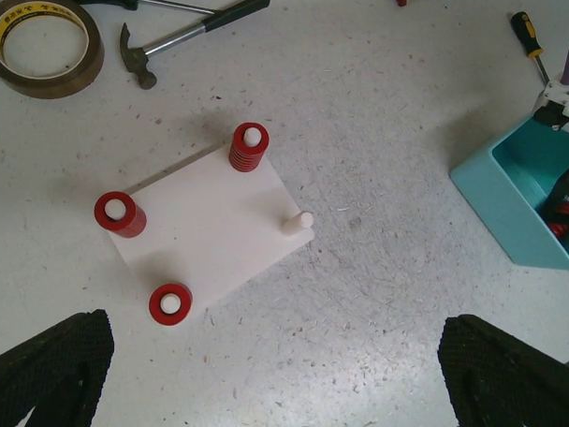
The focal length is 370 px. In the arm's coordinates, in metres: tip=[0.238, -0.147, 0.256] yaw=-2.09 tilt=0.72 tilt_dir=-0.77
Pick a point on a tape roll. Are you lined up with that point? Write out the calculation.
Tape roll: at (42, 45)
Going straight down, the gripper lands at: (224, 310)
Error right in the picture ≈ -0.182 m
Error up in the picture ≈ 0.247 m
Picture right, in the arm's axes = (cos(yaw), sin(yaw)) = (cos(-2.09), sin(-2.09)) = (-0.496, -0.868)
Picture up, in the arm's axes = (-sin(yaw), cos(yaw)) = (0.868, -0.496)
Move = error right × picture right + error up × picture up = -0.182 × (-0.496, -0.868) + 0.247 × (0.868, -0.496) = (0.305, 0.035) m
New position = tip + move = (0.238, -0.147) + (0.305, 0.035) = (0.543, -0.112) m
Distance to move = √(0.305² + 0.035²) = 0.307 m
Lined up (within 0.02 m)? 0.307 ≥ 0.02, so no
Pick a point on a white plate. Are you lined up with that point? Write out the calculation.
White plate: at (213, 225)
Going straight down, the gripper lands at: (224, 310)
Error right in the picture ≈ -0.013 m
Error up in the picture ≈ 0.075 m
Picture right, in the arm's axes = (cos(yaw), sin(yaw)) = (cos(-2.09), sin(-2.09)) = (-0.496, -0.868)
Picture up, in the arm's axes = (-sin(yaw), cos(yaw)) = (0.868, -0.496)
Move = error right × picture right + error up × picture up = -0.013 × (-0.496, -0.868) + 0.075 × (0.868, -0.496) = (0.072, -0.026) m
New position = tip + move = (0.238, -0.147) + (0.072, -0.026) = (0.310, -0.173) m
Distance to move = √(0.072² + (-0.026)²) = 0.077 m
Lined up (within 0.02 m)? 0.077 ≥ 0.02, so no
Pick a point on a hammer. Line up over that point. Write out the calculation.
Hammer: at (192, 29)
Going straight down, the gripper lands at: (224, 310)
Error right in the picture ≈ -0.042 m
Error up in the picture ≈ 0.278 m
Picture right, in the arm's axes = (cos(yaw), sin(yaw)) = (cos(-2.09), sin(-2.09)) = (-0.496, -0.868)
Picture up, in the arm's axes = (-sin(yaw), cos(yaw)) = (0.868, -0.496)
Move = error right × picture right + error up × picture up = -0.042 × (-0.496, -0.868) + 0.278 × (0.868, -0.496) = (0.262, -0.101) m
New position = tip + move = (0.238, -0.147) + (0.262, -0.101) = (0.500, -0.248) m
Distance to move = √(0.262² + (-0.101)²) = 0.281 m
Lined up before moving (within 0.02 m)? 0.281 ≥ 0.02, so no
